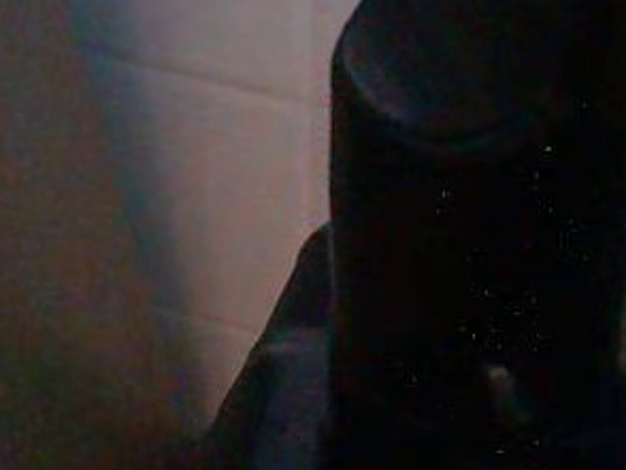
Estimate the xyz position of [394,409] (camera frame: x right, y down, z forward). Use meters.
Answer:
(0.006, 0.013, 0.062)

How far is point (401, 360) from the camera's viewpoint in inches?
2.38

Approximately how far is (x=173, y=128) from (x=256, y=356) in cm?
47.0

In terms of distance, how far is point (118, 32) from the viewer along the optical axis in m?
0.495

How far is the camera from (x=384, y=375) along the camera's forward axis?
0.203 feet

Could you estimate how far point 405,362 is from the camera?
6.0cm

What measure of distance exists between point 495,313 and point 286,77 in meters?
0.431

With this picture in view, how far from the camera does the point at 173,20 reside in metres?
0.477

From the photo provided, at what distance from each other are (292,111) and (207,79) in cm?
5.1

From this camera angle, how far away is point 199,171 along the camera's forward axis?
0.546 meters

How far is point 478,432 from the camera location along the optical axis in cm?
6.0

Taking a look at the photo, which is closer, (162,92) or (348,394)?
(348,394)

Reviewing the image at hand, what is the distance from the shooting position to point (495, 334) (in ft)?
0.186

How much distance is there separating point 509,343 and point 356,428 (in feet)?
0.048

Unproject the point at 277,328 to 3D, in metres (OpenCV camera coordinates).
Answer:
(-0.003, 0.008, 0.075)

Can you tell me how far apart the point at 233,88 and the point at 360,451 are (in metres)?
0.443

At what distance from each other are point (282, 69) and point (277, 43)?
0.59 inches

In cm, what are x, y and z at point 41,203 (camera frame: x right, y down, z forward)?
(-12.1, -1.4, 40.0)

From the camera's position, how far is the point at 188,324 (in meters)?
0.659
